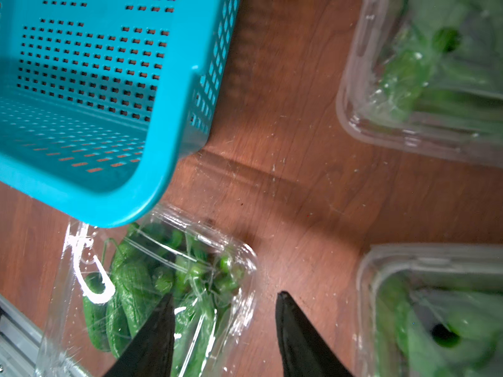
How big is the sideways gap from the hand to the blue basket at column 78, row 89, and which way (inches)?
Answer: Left 6.2 inches.
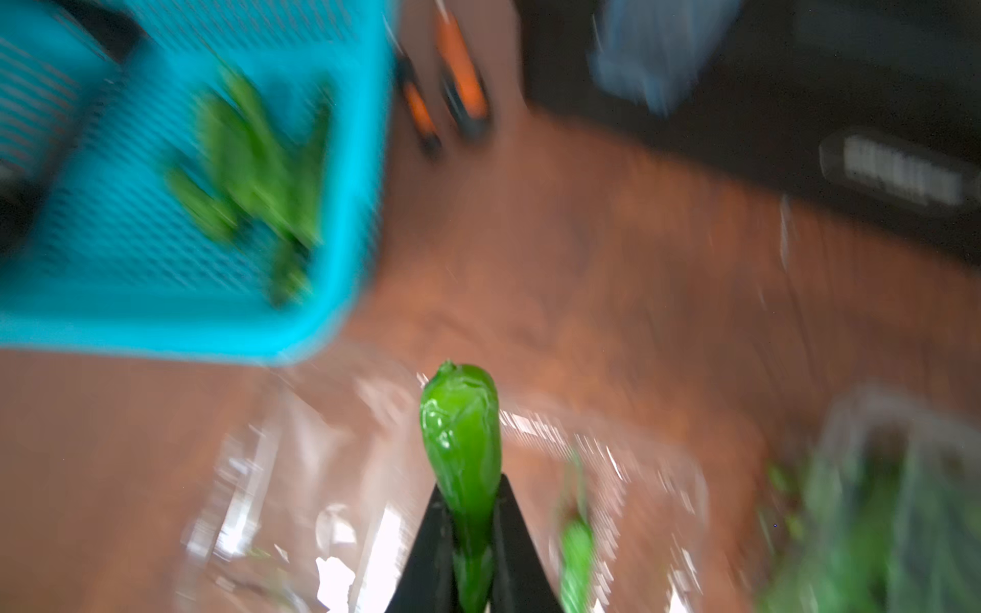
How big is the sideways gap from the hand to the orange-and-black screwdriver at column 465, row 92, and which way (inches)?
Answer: Left 0.5 inches.
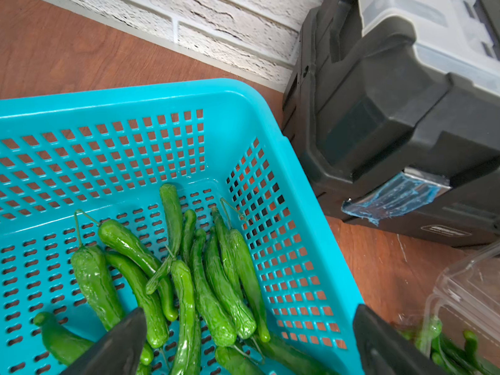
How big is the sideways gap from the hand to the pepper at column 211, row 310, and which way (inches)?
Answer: Left 1.3 inches.
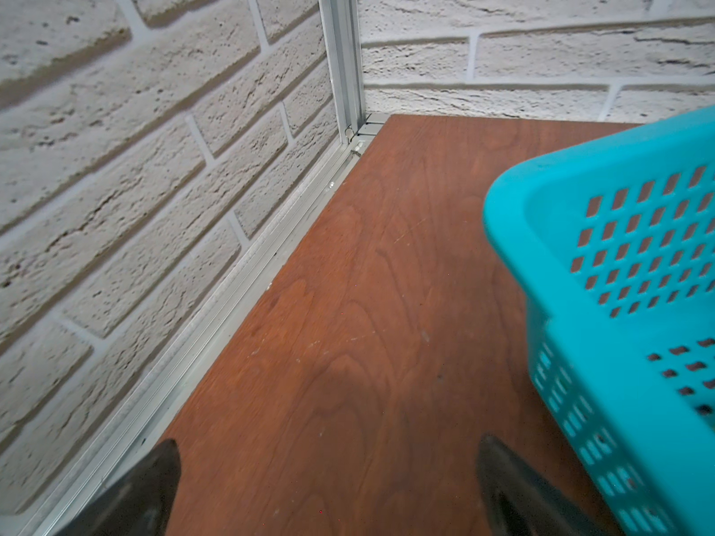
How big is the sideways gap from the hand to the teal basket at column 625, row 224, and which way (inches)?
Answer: Right 5.3 inches.
